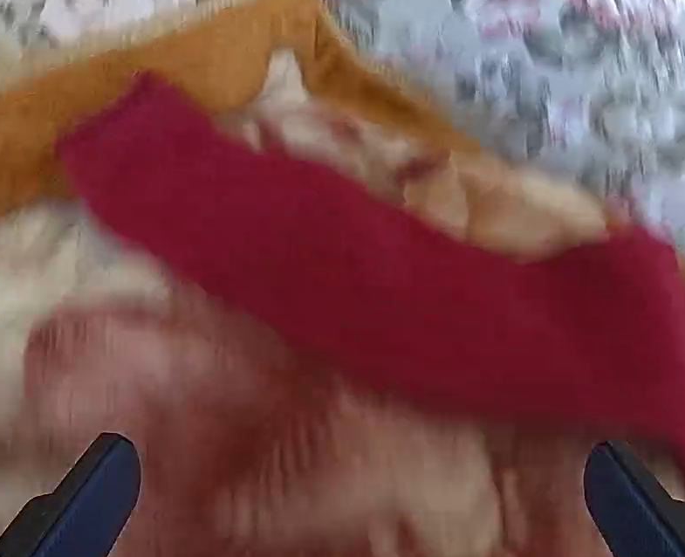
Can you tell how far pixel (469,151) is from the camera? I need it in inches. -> 15.4 in.
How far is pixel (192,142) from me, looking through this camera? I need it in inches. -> 9.9 in.
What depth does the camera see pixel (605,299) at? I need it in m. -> 0.225 m.
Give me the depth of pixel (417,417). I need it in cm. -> 19.9 cm.
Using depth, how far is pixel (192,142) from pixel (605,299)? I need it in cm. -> 20.9 cm.
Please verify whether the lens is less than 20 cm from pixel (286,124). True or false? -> False.
